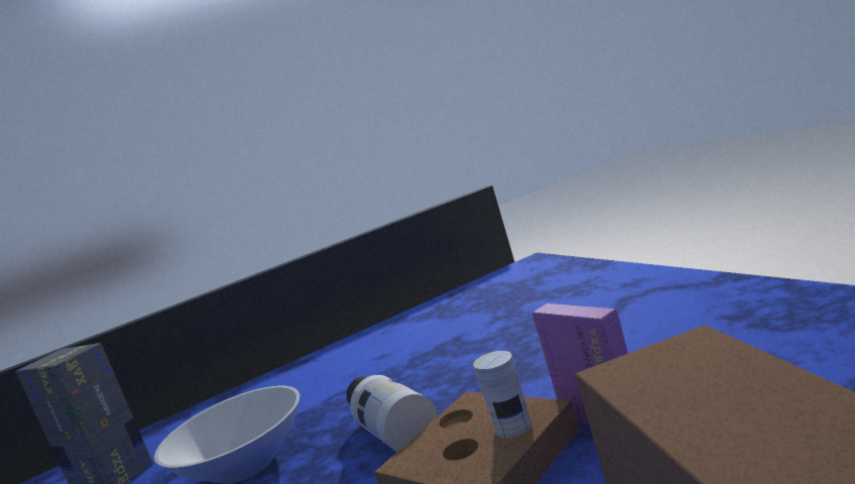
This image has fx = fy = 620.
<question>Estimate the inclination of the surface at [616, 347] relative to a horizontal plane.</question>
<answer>90°.</answer>
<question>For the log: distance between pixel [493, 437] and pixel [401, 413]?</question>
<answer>0.08 m.</answer>
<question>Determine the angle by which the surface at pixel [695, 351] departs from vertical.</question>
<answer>90°.</answer>
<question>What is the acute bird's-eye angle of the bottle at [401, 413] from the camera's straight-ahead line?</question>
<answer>26°.</answer>
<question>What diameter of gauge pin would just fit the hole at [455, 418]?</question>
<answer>0.03 m.</answer>
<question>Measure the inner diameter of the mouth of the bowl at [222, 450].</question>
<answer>0.12 m.</answer>
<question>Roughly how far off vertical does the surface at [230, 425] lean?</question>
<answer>42°.</answer>
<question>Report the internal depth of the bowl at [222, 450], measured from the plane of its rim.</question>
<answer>0.04 m.</answer>
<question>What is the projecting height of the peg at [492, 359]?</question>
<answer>0.05 m.</answer>
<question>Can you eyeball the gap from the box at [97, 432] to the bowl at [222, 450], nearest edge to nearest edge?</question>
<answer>0.07 m.</answer>
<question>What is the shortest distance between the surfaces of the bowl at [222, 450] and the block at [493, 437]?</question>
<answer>0.11 m.</answer>
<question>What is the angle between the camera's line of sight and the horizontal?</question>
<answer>11°.</answer>
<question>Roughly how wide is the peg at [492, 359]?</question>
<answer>0.03 m.</answer>
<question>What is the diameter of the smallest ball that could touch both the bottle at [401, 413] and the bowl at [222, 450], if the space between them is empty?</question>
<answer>0.04 m.</answer>
